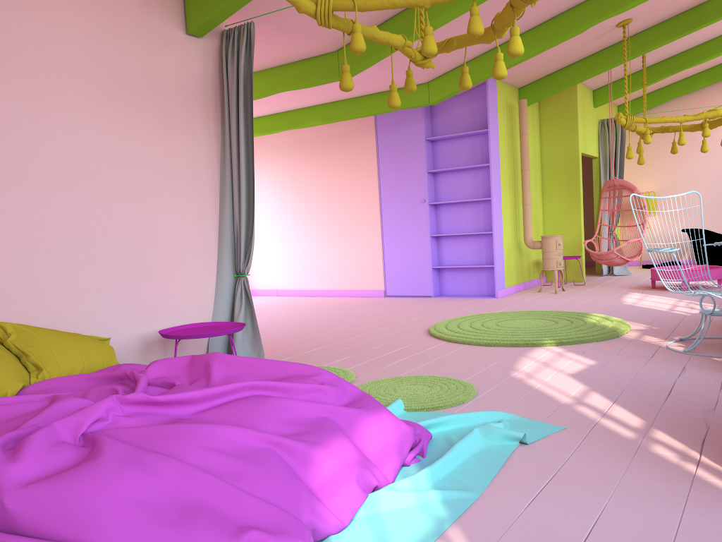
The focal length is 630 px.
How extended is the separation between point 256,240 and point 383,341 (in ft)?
19.0

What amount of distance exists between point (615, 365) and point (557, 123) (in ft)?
22.0

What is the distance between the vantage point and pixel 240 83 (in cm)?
493

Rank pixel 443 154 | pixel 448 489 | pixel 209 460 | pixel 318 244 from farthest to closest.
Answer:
1. pixel 318 244
2. pixel 443 154
3. pixel 448 489
4. pixel 209 460

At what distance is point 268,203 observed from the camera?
1094 cm

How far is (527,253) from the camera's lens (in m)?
9.82

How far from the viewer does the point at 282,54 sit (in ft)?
21.3

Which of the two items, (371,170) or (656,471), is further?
(371,170)

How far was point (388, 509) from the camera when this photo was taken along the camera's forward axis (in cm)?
237

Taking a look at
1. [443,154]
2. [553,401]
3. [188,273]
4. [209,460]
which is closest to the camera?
[209,460]

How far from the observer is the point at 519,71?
8.77 meters

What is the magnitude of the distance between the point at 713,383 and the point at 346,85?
9.76ft

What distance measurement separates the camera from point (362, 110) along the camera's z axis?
28.7 feet

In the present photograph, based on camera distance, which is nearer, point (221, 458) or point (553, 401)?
point (221, 458)

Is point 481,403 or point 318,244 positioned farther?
point 318,244

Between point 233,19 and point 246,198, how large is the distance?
1609 millimetres

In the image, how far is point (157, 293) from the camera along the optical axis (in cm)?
461

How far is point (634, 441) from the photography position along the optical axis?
9.69ft

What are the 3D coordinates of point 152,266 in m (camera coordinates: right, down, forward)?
(-1.52, -0.09, 4.57)

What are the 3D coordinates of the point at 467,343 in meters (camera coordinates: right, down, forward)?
(0.95, 0.58, 5.55)

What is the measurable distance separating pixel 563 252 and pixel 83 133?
8136mm

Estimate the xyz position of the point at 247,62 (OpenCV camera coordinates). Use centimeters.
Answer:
(-91, -174, 503)

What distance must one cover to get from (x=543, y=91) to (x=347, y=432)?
804 centimetres
